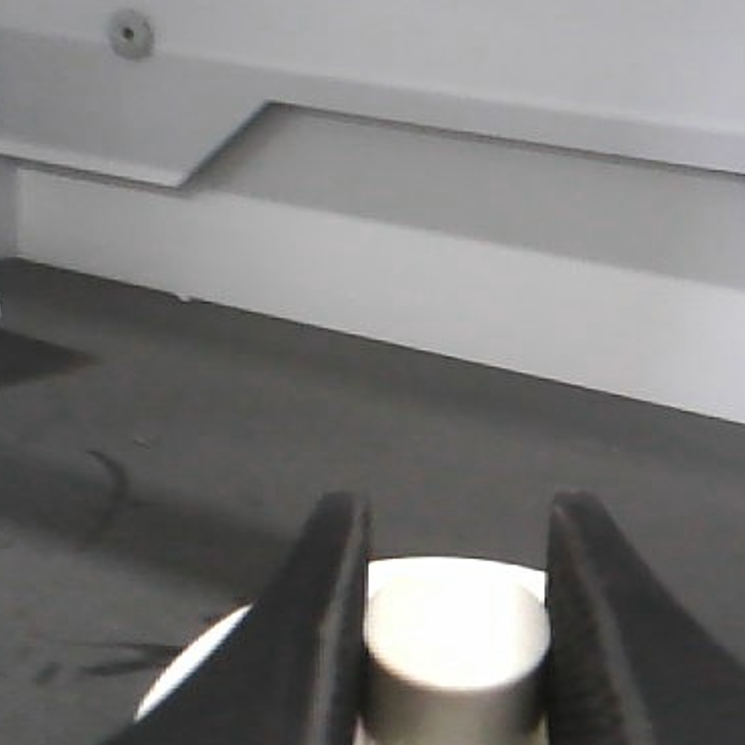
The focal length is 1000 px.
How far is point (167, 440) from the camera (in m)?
0.766
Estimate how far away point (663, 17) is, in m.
0.896
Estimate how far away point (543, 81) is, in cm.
94.2
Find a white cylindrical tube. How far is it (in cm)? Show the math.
Position in the image: (454, 632)
Edge pixels: (367, 690), (539, 690)
Size in pixels = 539 - 367 = 172 px
True size ~ 1.9 cm
Depth = focal length * true size / size in pixels = 1000 * 1.9 / 172 = 11.0 cm
